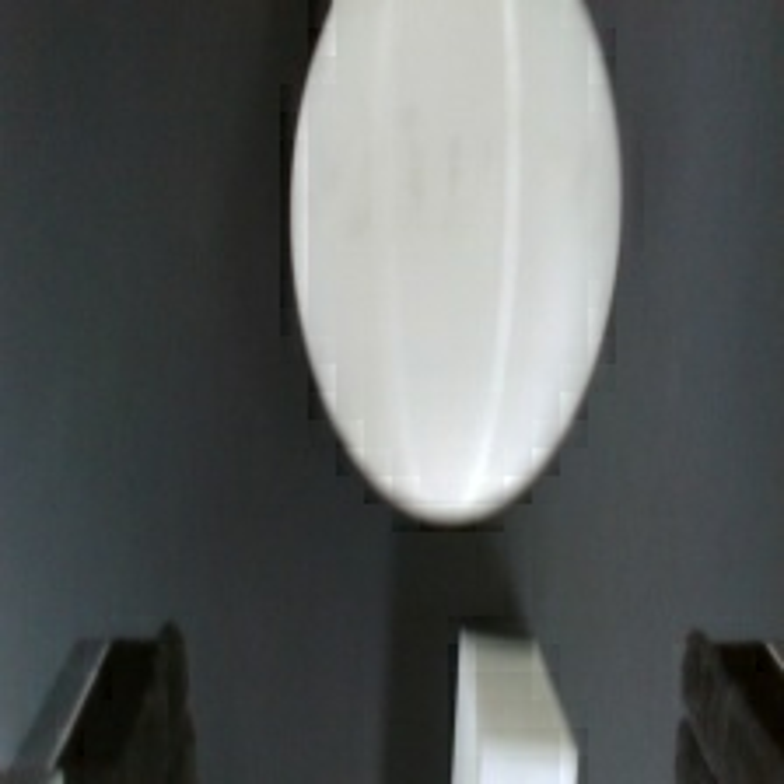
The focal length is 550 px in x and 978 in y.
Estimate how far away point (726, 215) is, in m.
0.140
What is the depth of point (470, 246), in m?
0.084
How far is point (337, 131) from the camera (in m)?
0.088
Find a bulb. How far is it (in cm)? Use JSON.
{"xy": [456, 246], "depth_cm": 8.4}
